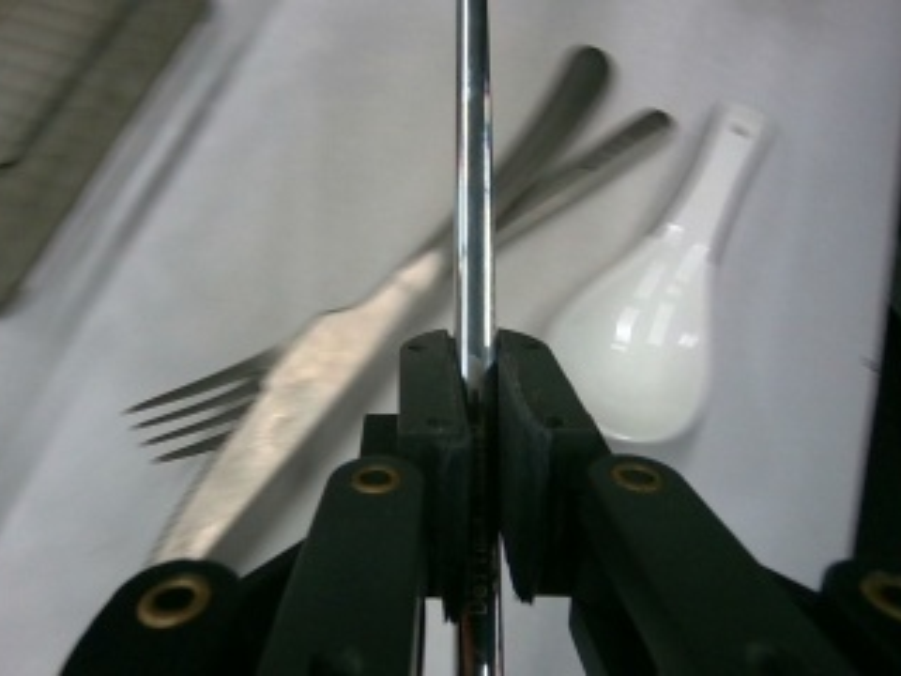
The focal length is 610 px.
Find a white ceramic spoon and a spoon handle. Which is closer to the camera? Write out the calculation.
White ceramic spoon: at (629, 333), depth ≈ 16.9 cm
Spoon handle: at (736, 139), depth ≈ 19.0 cm
Comparison: 16.9 < 19.0
Closer: white ceramic spoon
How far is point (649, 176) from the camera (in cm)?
20.0
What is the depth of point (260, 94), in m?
0.222
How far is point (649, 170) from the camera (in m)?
0.201
